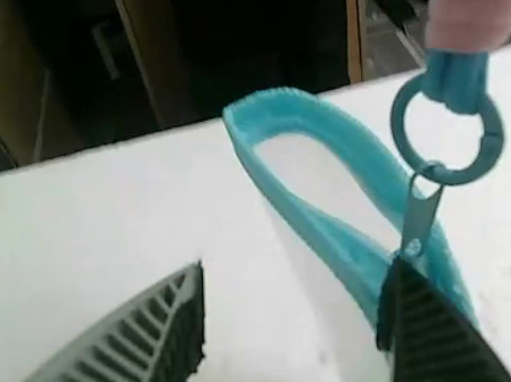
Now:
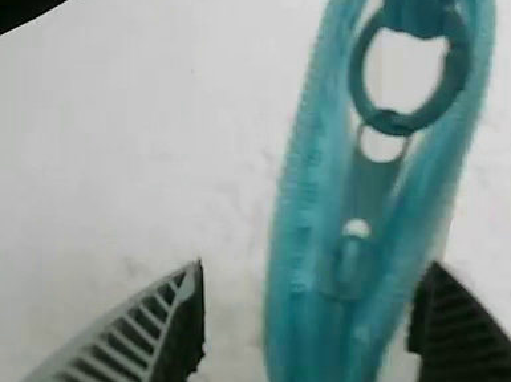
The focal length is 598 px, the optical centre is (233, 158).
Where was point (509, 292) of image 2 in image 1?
out of view
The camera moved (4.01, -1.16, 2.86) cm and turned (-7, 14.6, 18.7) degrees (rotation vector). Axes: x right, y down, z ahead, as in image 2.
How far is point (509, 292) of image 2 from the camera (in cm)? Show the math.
Match in image 1: out of view, so can't triangulate
Depth by eye ≈ 27.4 cm
